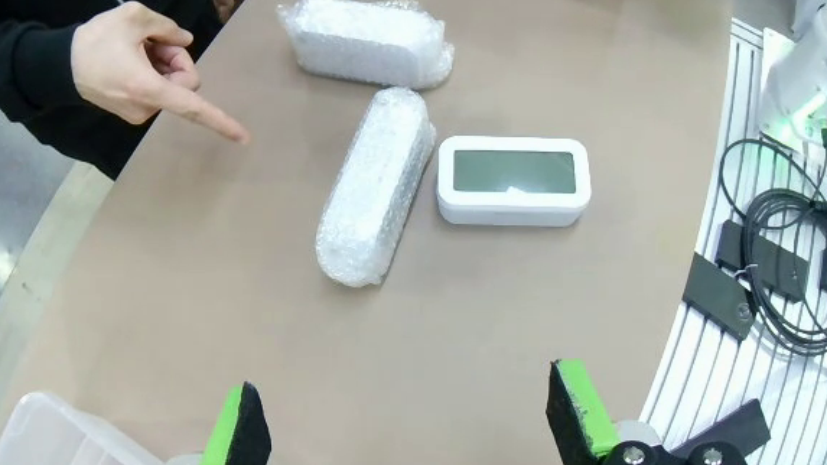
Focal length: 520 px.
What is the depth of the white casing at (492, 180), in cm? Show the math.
Physical size ≈ 13.6 cm
Endpoints: (437, 179), (589, 182)
Size in pixels = √((589 − 437)² + (182 − 179)²) = 152 px
Depth = focal length × physical size / size in pixels = 520 × 13.6 / 152 = 46.5 cm
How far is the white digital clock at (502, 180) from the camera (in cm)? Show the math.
Physical size ≈ 13.6 cm
Endpoints: (438, 179), (589, 182)
Size in pixels = √((589 − 438)² + (182 − 179)²) = 151 px
Depth = focal length × physical size / size in pixels = 520 × 13.6 / 151 = 46.8 cm
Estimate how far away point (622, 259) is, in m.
0.454
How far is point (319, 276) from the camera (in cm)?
48.5
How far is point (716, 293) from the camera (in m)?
0.551
